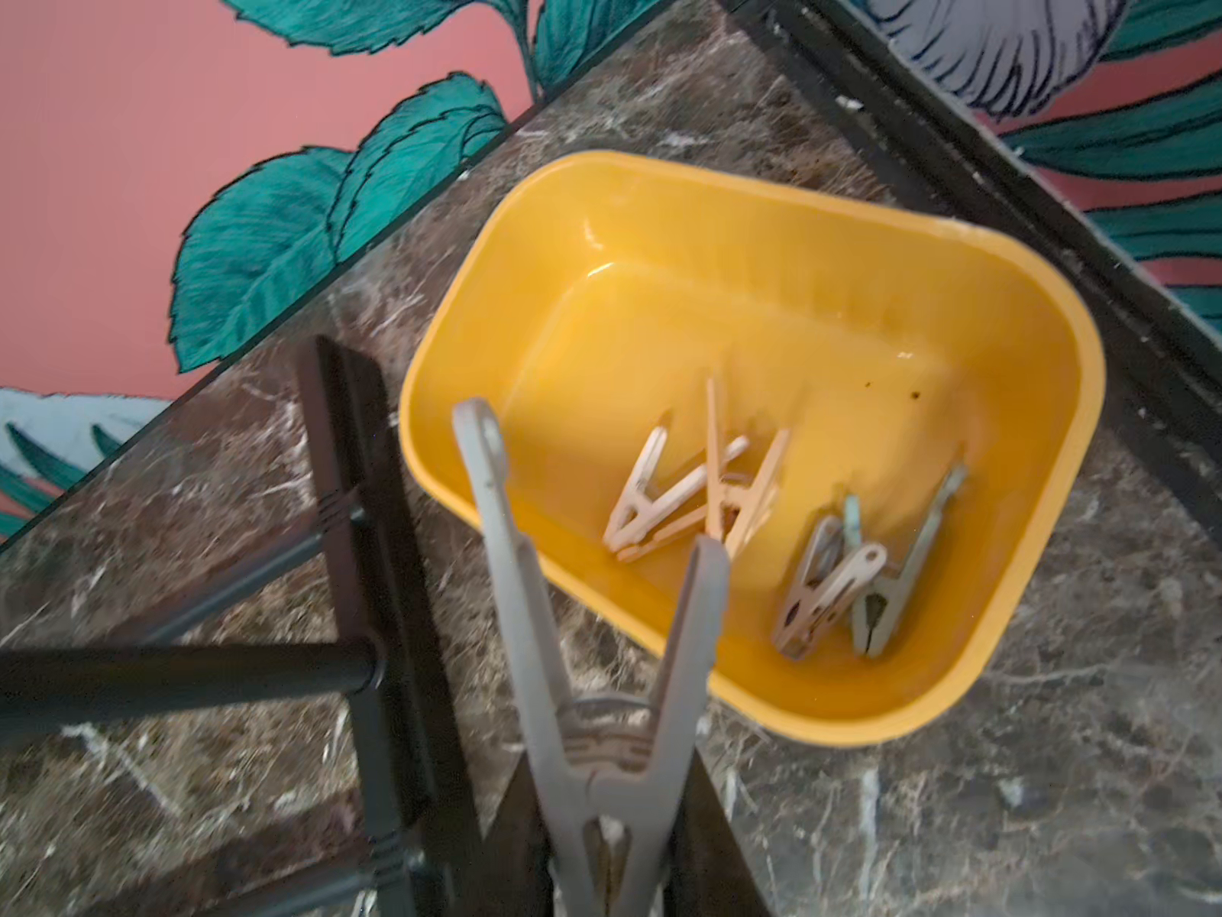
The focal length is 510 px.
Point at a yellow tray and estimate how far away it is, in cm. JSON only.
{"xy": [887, 332], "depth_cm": 21.8}
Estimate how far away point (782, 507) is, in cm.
22.7
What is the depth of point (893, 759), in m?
0.20
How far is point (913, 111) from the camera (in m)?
0.28
